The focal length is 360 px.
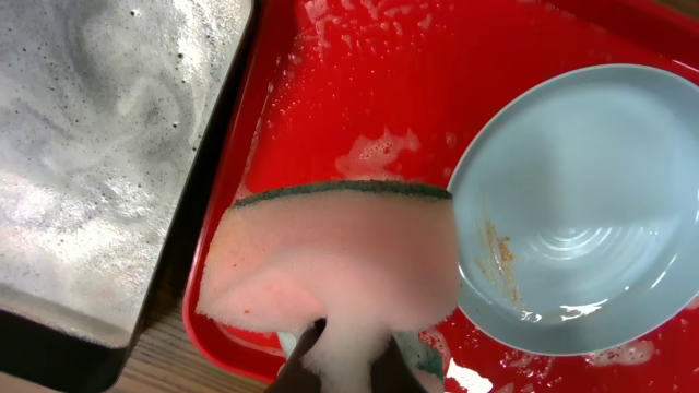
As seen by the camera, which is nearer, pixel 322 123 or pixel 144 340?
pixel 322 123

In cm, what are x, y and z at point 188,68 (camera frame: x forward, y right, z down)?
(20.3, -9.3, -7.4)

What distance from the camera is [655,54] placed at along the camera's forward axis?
0.201 m

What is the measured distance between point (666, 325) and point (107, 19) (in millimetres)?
420

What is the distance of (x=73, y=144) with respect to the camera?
8.32 inches

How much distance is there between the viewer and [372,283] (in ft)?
0.270

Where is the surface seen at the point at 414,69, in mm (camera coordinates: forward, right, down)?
(207, 38, -75)

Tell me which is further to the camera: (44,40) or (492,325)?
(492,325)

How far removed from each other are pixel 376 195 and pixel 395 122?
13.6 cm

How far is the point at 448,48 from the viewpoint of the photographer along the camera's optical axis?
0.669 ft

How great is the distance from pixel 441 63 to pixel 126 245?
0.228 m

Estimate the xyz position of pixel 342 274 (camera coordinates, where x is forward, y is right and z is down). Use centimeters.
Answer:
(8.3, -0.2, 1.8)

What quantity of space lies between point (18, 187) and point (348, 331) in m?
0.250

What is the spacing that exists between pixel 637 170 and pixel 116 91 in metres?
0.325

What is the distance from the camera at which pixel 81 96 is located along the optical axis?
205 millimetres

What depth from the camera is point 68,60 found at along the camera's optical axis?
0.200m

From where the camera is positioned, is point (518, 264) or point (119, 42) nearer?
point (119, 42)

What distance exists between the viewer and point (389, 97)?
0.210m

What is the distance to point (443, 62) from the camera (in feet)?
0.676

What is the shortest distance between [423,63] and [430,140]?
4.5 centimetres

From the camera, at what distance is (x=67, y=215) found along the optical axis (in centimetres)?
22.2
